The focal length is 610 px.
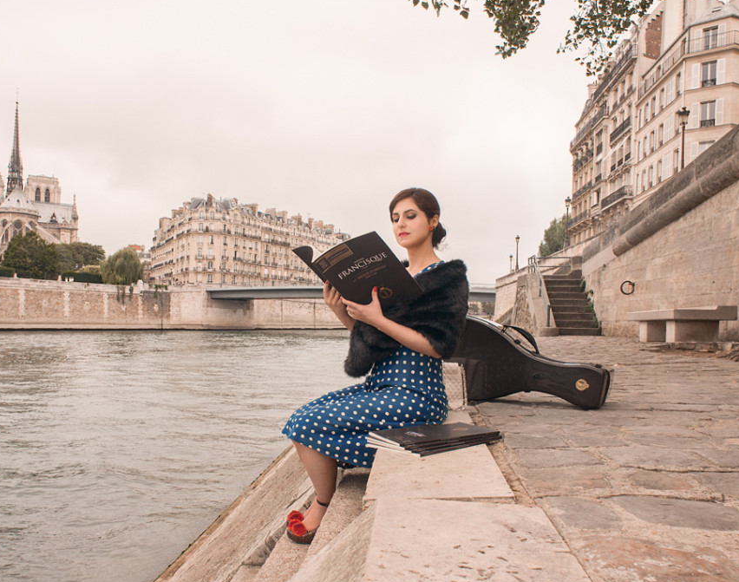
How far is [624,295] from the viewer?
13.5 metres

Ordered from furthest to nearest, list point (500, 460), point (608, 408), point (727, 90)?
point (727, 90) > point (608, 408) > point (500, 460)

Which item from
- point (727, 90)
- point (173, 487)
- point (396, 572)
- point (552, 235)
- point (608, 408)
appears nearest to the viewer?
point (396, 572)

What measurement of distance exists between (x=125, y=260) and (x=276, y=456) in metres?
52.0

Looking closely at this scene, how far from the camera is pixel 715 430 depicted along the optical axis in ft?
10.5

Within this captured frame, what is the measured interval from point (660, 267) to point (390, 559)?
12.0 metres

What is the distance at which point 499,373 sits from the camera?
13.5ft

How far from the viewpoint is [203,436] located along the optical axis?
313 inches

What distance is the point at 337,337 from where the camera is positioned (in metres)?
46.8

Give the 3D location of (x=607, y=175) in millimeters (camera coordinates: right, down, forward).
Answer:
(16151, -7825, 41662)

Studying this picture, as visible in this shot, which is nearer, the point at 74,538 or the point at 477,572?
the point at 477,572

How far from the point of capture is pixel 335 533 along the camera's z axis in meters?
1.87

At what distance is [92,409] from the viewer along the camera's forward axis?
10048 mm

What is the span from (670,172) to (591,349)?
2547 cm

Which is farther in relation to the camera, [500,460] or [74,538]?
[74,538]

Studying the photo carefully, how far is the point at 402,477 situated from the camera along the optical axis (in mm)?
1943

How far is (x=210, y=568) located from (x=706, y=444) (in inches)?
98.4

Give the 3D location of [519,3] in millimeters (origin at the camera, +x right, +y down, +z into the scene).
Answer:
(2134, -4087, 8690)

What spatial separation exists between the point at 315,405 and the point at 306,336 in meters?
44.0

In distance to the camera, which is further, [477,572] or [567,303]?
[567,303]

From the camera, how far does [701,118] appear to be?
30.7 meters

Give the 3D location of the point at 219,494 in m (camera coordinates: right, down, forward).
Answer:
(-1.38, 1.87, 5.59)

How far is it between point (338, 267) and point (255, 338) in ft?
126
